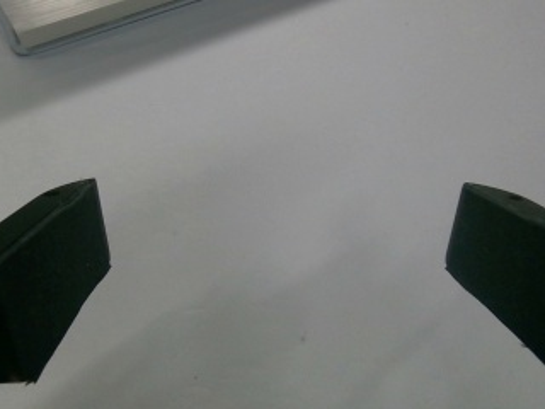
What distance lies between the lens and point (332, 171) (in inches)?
6.75

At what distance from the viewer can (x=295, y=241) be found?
0.149 meters

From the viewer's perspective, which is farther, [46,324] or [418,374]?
[418,374]

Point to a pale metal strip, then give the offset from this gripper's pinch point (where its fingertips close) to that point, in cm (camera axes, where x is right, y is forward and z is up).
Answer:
(87, 17), offset (-10.9, 9.2, 10.9)

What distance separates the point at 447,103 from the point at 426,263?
0.103m

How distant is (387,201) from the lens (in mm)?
165

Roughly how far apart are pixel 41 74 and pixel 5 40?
4.2 centimetres

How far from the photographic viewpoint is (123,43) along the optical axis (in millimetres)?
214

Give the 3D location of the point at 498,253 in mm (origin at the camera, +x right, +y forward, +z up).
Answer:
(50, 85, -11)

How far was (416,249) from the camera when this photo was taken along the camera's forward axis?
152mm

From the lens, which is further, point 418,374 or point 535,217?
point 418,374

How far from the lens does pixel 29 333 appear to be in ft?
0.208

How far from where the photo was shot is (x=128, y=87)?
19.2 centimetres

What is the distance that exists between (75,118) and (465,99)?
20.7cm

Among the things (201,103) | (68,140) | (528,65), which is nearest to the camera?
(68,140)

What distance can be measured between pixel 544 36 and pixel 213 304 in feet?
0.899

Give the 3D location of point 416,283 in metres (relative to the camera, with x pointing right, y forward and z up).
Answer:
(0.055, 0.143, -0.030)

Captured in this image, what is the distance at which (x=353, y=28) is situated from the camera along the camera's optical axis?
0.241 meters
